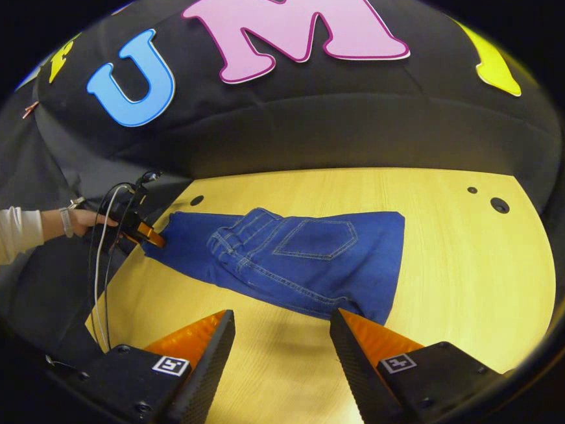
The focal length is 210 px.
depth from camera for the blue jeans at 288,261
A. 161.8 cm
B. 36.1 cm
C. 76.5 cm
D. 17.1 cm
B

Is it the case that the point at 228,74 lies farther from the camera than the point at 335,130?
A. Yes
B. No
B

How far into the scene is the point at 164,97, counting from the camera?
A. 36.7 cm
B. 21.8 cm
A

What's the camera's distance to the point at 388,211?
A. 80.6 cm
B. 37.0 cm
B

